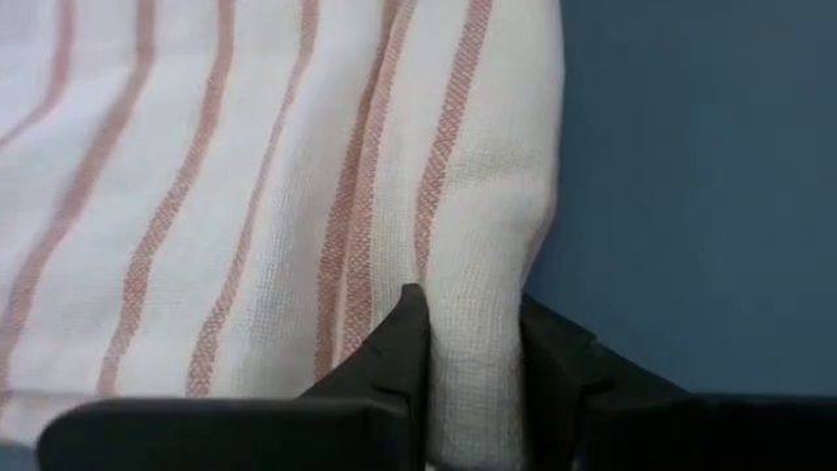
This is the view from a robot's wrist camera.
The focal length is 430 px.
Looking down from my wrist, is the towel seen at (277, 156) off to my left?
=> Yes.
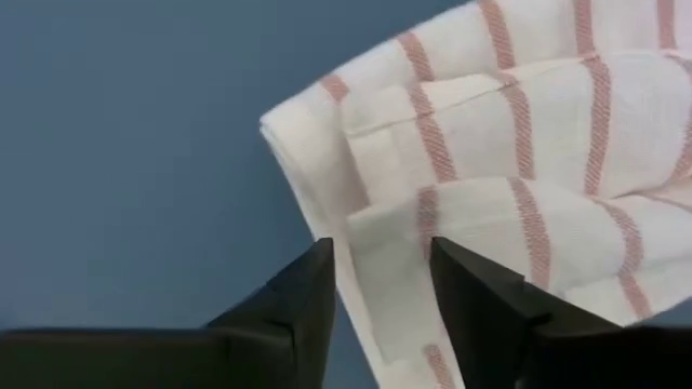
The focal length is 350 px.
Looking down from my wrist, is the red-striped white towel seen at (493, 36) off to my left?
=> No.
